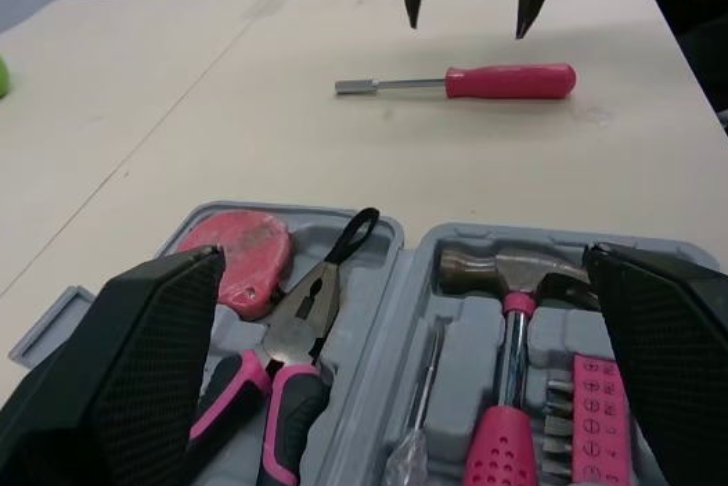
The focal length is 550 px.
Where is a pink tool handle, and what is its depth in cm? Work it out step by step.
Pixel: (541, 81)
Edge pixels: (446, 81), (575, 81)
Span in pixels = 575 - 446 = 129 px
Actual span ≈ 8.2 cm
Depth = focal length · actual span / span in pixels = 550 · 8.2 / 129 = 35.0 cm
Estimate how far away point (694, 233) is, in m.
0.241
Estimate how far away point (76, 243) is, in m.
0.328
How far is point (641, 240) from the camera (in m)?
0.228
